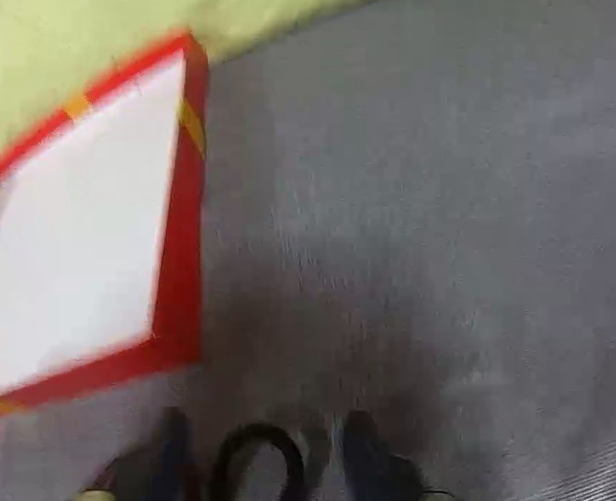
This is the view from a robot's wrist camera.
From where the camera stands, is the tray at pixel x=182, y=260 or point x=546, y=10 closer?
A) the tray at pixel x=182, y=260 B) point x=546, y=10
A
Tell me how far into the scene point x=574, y=380 sits, measured from the camera.
A) 72 mm B) 119 mm
B
am i right that point x=76, y=59 is further from camera than point x=45, y=323
A) Yes B) No
A
What's the distance to point x=580, y=460 from the camera position?
A) 104 mm B) 222 mm C) 49 mm
A
How far does the camera sit from point x=204, y=3?
A) 291 mm B) 169 mm
A
How far does point x=204, y=3 sit from the tray at pixel x=182, y=260?
A) 149 mm B) 337 mm C) 224 mm D) 506 mm
C
What is the depth value of point x=330, y=494?
A) 127 mm B) 184 mm C) 390 mm D) 268 mm
A
